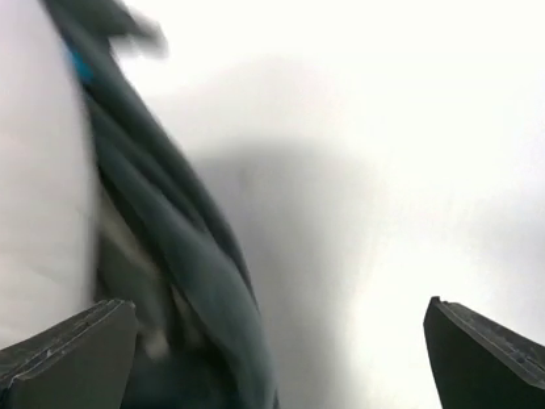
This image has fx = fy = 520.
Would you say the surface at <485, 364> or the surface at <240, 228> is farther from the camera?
the surface at <240, 228>

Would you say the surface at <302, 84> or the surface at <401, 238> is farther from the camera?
the surface at <302, 84>

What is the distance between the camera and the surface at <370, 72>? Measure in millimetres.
451 mm

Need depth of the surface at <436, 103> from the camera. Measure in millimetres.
422 mm

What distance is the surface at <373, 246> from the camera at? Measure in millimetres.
412 mm

